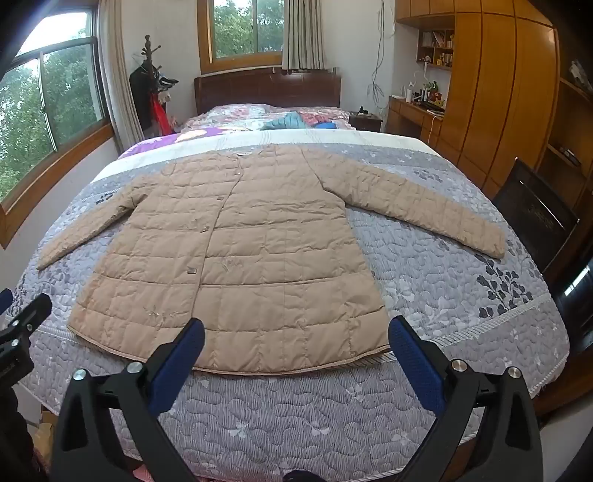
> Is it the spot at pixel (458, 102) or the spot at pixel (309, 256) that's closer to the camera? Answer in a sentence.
I'd say the spot at pixel (309, 256).
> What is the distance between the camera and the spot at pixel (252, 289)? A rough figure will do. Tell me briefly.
Depth: 0.28 metres.
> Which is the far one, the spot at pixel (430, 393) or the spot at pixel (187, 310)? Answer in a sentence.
I'd go with the spot at pixel (187, 310).
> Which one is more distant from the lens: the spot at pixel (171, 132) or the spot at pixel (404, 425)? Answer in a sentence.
The more distant is the spot at pixel (171, 132).
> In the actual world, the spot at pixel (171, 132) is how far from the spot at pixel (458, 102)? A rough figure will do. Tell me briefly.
About 2.81 metres, straight-line.
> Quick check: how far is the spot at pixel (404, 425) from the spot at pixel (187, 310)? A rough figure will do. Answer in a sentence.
It's about 0.29 metres.
